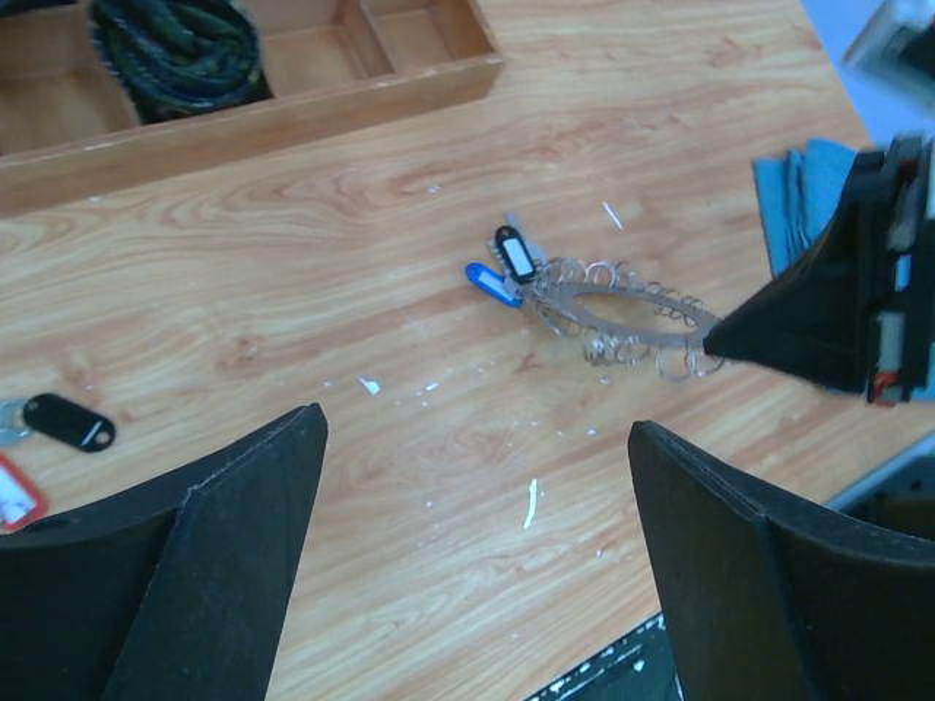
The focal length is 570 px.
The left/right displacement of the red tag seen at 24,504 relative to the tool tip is 24.2cm to the left.
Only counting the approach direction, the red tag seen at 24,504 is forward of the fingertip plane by 4.5cm.
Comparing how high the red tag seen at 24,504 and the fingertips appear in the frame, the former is lower.
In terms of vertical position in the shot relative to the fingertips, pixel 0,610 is further down.
